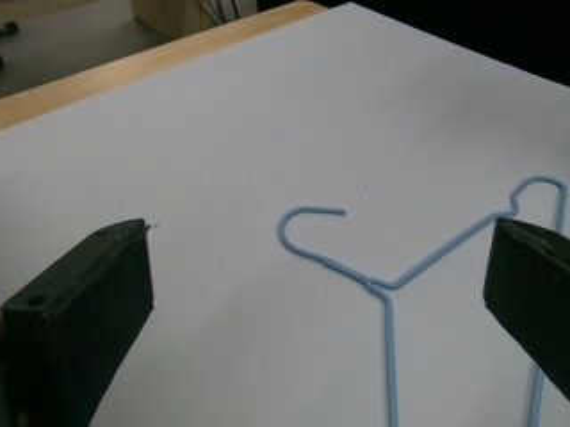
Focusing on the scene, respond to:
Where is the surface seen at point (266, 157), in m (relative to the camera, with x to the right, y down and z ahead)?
(-0.017, -0.052, 0.359)

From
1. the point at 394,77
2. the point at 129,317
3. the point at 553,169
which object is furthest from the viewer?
the point at 394,77

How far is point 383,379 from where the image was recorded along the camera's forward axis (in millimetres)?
228

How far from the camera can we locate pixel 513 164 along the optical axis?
375mm

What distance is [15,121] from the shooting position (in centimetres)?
39.0

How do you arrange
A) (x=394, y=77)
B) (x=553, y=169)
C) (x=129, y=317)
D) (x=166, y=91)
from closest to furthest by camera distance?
(x=129, y=317) → (x=553, y=169) → (x=166, y=91) → (x=394, y=77)

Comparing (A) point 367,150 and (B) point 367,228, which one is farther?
(A) point 367,150

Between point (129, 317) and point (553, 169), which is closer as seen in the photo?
point (129, 317)

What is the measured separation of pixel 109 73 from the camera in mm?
458

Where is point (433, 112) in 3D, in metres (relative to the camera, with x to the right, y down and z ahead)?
(0.165, -0.111, 0.429)

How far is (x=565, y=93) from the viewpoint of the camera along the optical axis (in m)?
0.48

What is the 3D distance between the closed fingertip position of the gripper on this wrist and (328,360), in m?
0.15

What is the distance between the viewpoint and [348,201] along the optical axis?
32.6 centimetres

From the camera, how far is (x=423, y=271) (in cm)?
28.3

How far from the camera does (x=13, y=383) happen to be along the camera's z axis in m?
0.06

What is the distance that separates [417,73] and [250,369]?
420 mm

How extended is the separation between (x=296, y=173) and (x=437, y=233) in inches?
5.04

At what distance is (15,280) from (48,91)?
27.0 centimetres

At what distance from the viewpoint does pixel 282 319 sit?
9.84 inches

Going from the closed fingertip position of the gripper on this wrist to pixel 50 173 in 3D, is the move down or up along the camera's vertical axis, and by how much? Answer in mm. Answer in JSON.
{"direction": "up", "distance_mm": 41}

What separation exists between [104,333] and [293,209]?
250 mm

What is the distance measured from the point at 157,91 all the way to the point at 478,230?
0.35m

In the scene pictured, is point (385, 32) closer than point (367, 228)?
No

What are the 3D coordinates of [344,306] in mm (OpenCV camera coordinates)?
(40, 63, 259)

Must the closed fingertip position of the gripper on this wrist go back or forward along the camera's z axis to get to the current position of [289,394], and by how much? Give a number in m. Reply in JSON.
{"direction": "forward", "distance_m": 0.107}

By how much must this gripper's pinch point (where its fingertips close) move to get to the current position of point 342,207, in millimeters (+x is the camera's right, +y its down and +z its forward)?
(40, -12, 210)

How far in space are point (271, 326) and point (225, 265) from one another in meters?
0.06
